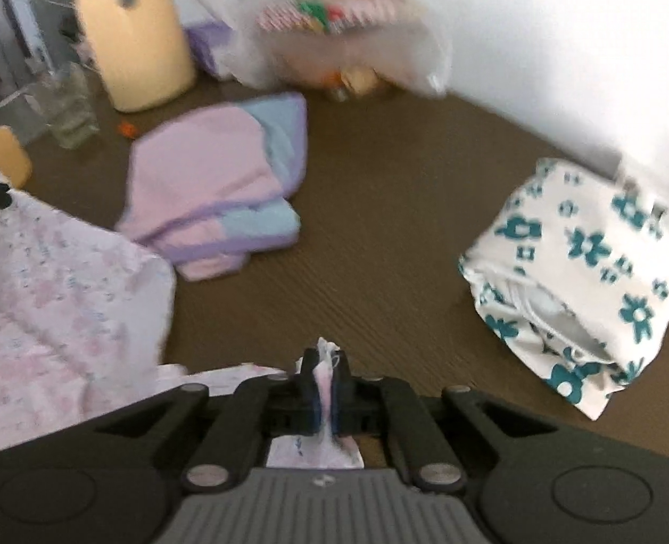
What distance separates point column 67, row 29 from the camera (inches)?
72.2 inches
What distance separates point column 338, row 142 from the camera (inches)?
15.5 inches
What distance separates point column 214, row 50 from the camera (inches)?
18.9 inches
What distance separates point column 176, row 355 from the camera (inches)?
10.2 inches
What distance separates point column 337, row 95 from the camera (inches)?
17.6 inches
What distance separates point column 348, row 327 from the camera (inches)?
10.4 inches
